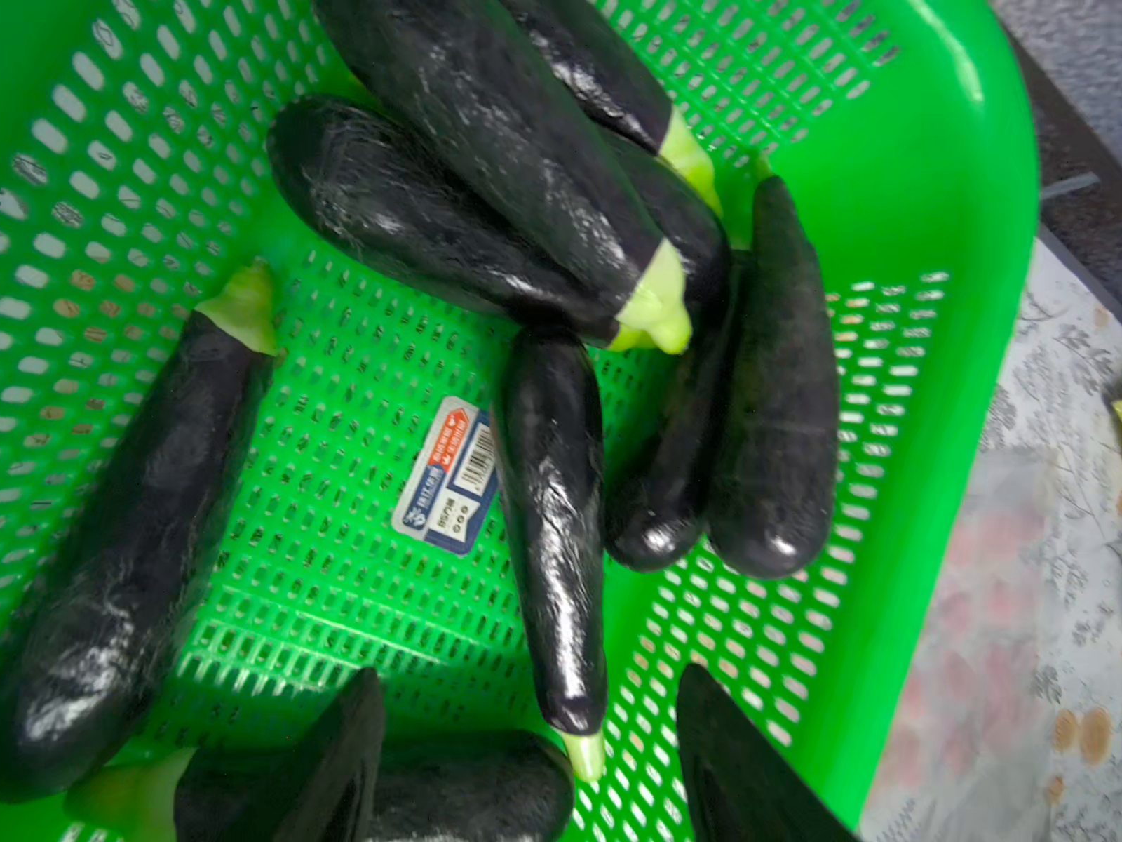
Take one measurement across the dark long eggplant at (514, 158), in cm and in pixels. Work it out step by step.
Real size ≈ 3.7 cm
Edge pixels: (480, 195), (572, 99)
Apparent size = √((572 − 480)² + (195 − 99)²) = 133 px
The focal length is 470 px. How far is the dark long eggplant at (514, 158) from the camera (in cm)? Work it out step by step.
Distance from the camera = focal length × real size ÷ apparent size = 470 × 3.7 ÷ 133 = 13.1 cm
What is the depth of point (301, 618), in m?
0.179
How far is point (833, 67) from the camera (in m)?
0.165
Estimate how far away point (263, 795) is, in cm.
6.3
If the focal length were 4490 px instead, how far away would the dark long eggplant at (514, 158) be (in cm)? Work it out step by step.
Distance from the camera = focal length × real size ÷ apparent size = 4490 × 3.7 ÷ 133 = 124.9 cm
